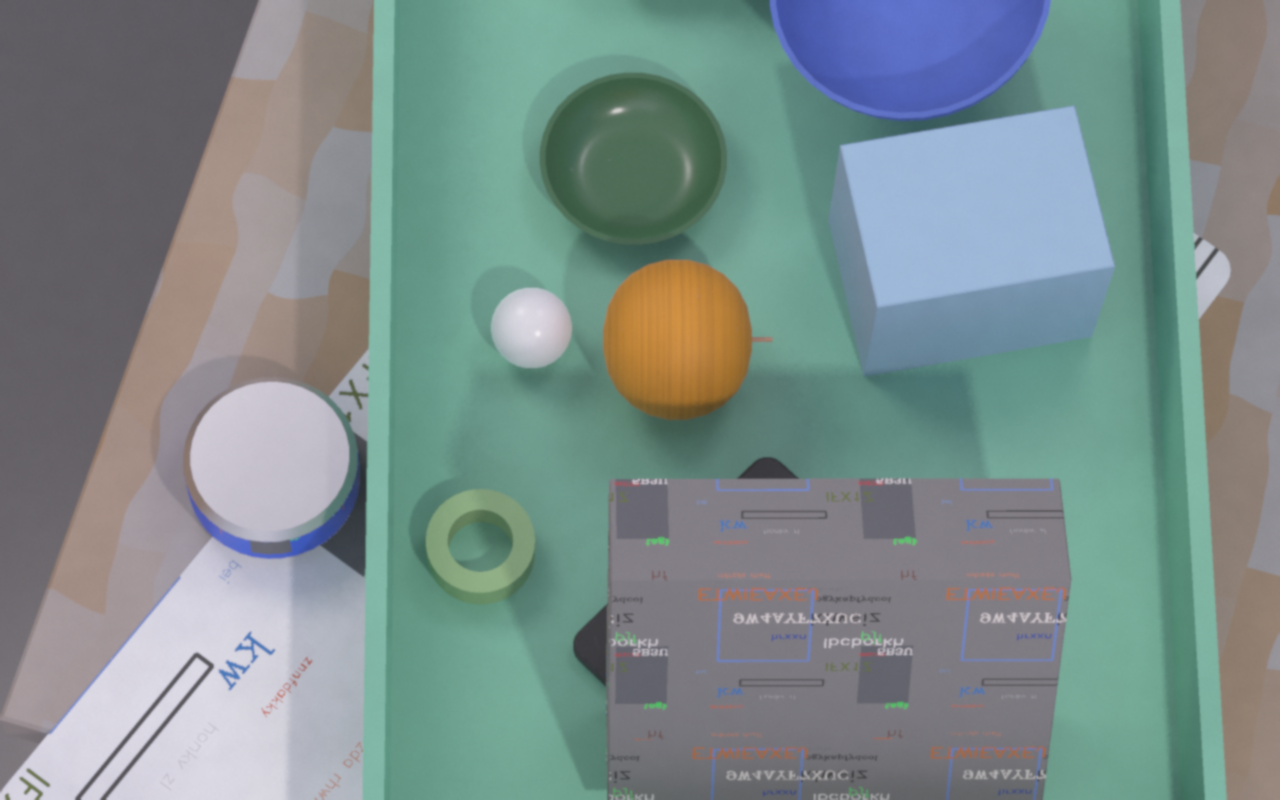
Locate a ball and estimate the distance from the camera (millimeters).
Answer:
[531,328], 2078 millimeters

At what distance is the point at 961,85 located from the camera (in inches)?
82.88

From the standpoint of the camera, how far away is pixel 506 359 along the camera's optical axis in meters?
2.097

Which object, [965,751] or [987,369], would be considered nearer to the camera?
[965,751]

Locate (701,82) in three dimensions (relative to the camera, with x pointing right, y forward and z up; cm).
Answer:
(3.1, 216.7, 16.2)

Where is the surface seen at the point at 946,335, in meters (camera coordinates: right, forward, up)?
(0.150, 2.079, 0.032)

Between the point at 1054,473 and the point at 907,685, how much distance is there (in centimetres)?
19.6

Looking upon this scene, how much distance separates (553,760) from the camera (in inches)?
80.35

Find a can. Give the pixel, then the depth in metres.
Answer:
(271, 468), 2.056 metres

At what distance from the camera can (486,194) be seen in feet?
7.032

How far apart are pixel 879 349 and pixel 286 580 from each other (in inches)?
12.26

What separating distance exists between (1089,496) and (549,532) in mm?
267

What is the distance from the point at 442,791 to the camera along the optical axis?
80.10 inches

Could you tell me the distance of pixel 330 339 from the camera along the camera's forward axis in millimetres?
2118

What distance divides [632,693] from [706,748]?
53 millimetres

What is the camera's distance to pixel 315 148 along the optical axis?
215.4 cm

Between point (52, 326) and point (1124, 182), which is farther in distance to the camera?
point (52, 326)

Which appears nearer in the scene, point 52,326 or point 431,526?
point 431,526

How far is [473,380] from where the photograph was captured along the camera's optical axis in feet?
6.917
